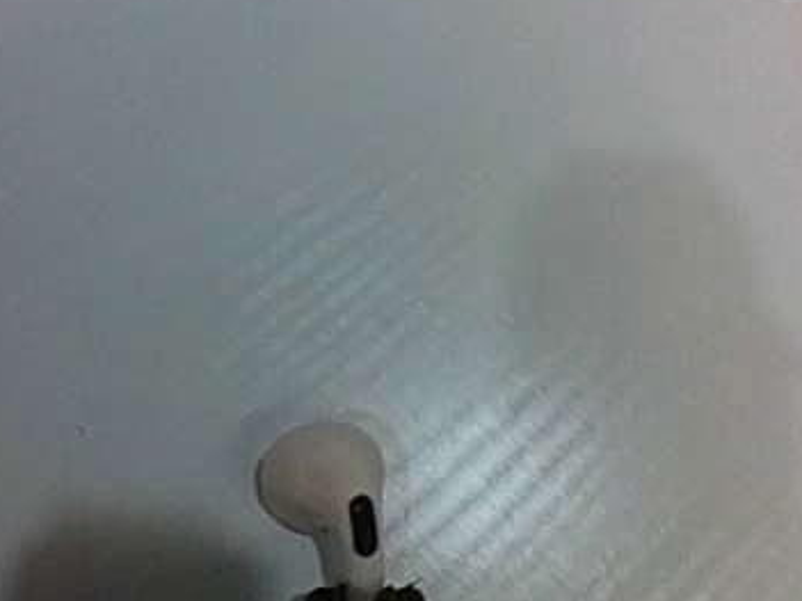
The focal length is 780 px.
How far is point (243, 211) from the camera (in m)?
0.12
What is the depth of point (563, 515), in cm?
10.2
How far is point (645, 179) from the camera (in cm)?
12.6
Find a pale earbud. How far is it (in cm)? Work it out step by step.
Position in the image: (321, 478)
Opposite edges: (287, 431), (383, 560)
Size in the image = √((383 - 287)² + (560 - 431)²) = 161 px
Real size ≈ 2.2 cm
Depth = focal length · real size / size in the image = 780 · 2.2 / 161 = 10.7 cm
